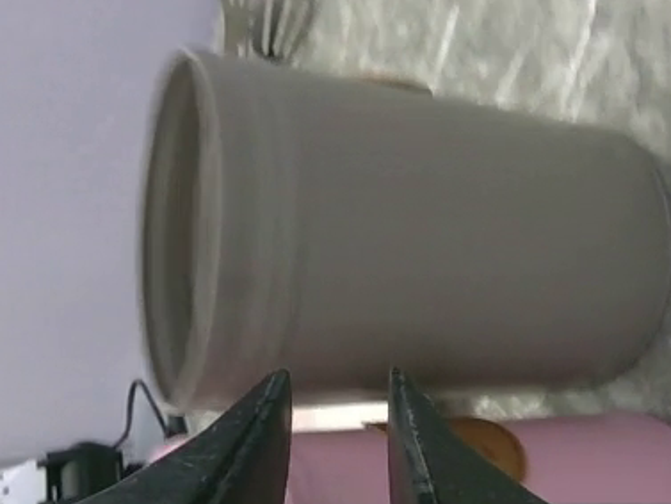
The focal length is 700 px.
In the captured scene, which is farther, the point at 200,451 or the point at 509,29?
the point at 509,29

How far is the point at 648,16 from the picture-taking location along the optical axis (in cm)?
24.8

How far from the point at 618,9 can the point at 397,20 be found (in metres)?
0.171

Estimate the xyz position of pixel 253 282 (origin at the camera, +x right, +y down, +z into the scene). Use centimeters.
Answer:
(-2.0, 0.7, 16.9)

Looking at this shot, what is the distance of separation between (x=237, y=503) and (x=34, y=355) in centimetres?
97.6

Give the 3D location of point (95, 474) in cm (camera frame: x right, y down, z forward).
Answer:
(-24.7, 22.9, 71.3)

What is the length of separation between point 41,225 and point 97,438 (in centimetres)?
39.0

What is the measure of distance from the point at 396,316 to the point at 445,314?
16 mm

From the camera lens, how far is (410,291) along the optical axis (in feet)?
0.619

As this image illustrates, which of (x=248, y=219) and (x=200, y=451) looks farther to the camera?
(x=248, y=219)

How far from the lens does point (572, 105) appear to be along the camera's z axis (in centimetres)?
27.9

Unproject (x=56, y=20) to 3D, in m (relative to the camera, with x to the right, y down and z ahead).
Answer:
(-0.293, -0.242, 0.761)

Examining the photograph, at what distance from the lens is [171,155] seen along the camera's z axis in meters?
0.251

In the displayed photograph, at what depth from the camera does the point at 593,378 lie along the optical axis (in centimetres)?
24.4

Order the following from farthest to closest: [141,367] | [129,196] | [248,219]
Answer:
[141,367] → [129,196] → [248,219]

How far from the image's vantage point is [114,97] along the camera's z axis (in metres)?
0.822

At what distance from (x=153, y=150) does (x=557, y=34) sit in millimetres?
168

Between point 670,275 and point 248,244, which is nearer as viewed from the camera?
point 248,244

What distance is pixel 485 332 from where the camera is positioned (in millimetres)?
205

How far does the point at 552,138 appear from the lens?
0.225m

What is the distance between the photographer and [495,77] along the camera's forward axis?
0.325 metres

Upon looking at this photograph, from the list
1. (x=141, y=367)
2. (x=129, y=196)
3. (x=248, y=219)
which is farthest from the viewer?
(x=141, y=367)

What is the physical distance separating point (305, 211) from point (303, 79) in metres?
0.043
